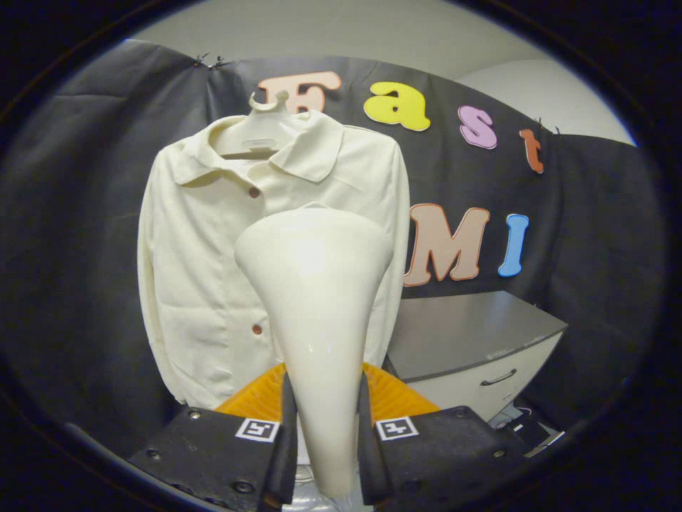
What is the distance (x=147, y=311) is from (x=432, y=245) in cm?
80.5

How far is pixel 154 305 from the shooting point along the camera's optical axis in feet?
0.919

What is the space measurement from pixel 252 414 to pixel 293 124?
1.165 feet

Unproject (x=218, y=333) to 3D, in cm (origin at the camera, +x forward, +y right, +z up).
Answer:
(28.7, -17.8, -12.7)

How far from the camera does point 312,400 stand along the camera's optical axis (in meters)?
0.095

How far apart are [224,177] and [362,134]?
8.24 inches

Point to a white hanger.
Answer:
(258, 131)

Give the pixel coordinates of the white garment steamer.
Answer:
[315, 299]

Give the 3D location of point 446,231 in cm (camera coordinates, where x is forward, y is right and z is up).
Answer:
(74.2, 36.4, 9.9)

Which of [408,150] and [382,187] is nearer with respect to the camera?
[382,187]

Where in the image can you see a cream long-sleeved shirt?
(204, 249)

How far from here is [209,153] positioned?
242mm

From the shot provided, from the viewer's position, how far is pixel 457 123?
652mm

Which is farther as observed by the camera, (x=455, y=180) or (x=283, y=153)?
(x=455, y=180)

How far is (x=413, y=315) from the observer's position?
1.727 ft

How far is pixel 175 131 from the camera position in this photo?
0.436 metres

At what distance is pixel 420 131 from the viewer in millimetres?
650

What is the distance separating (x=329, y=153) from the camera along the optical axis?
0.278 m

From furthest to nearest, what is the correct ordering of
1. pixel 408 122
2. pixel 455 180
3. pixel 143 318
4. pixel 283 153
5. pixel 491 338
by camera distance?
pixel 455 180
pixel 408 122
pixel 491 338
pixel 143 318
pixel 283 153

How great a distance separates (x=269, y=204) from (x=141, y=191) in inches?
17.12

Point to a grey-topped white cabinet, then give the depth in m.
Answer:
[474, 341], 0.388 m
